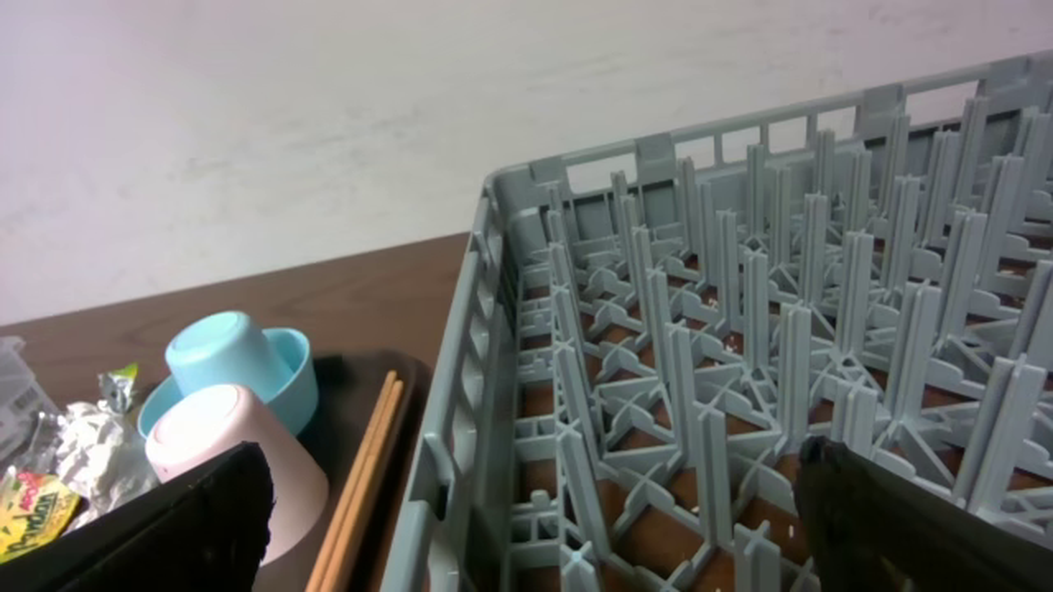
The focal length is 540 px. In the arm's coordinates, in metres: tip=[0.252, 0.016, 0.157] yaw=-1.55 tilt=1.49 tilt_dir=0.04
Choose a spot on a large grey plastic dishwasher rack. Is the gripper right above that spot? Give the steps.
Large grey plastic dishwasher rack: pixel (718, 306)
Where the gripper would land: below the picture
Gap right in the picture ≈ 0.104 m
Gap up in the picture ≈ 0.265 m
Picture right, in the arm's axes = (cos(yaw), sin(yaw)) = (cos(-1.55), sin(-1.55)) = (0.021, -1.000)
Picture up, in the arm's axes = (-sin(yaw), cos(yaw)) = (1.000, 0.021)
Move = gap right × picture right + gap up × picture up = 0.104 × (0.021, -1.000) + 0.265 × (1.000, 0.021) = (0.267, -0.098) m
Target = tip + move = (0.252, 0.016) + (0.267, -0.098) = (0.519, -0.082) m
Distance to move = √(0.267² + (-0.098)²) = 0.284 m
Lined up (within 0.02 m)? 0.284 ≥ 0.02, so no
